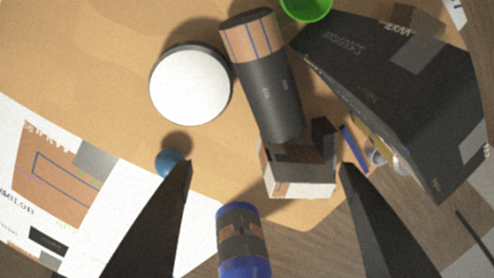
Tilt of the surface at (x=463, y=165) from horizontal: 0 degrees
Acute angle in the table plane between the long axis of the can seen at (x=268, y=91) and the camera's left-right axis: 70 degrees
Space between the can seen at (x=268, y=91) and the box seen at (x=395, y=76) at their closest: 0.009 m
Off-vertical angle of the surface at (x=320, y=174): 0 degrees
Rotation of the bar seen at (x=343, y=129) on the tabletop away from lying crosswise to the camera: 53 degrees
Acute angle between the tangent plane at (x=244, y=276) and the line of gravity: 35 degrees
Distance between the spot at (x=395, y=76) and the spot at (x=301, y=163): 0.168 m
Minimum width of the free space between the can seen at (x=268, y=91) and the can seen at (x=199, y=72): 0.004 m
